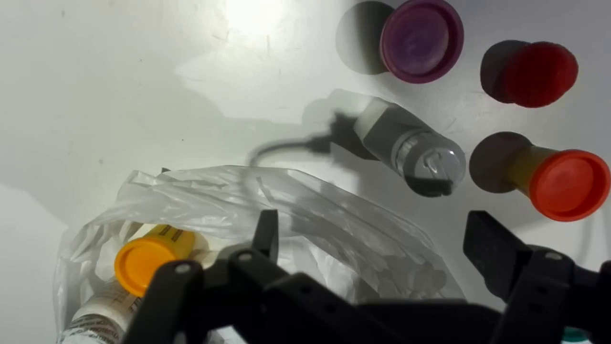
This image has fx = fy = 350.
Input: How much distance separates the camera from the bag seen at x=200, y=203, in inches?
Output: 10.2
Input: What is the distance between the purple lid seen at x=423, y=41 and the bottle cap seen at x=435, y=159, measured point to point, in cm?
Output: 8.8
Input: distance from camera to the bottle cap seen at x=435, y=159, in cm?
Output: 17.8
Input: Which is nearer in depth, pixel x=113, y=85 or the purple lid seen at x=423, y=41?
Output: purple lid seen at x=423, y=41
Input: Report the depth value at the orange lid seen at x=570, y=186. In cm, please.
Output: 24.6
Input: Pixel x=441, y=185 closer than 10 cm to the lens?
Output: no
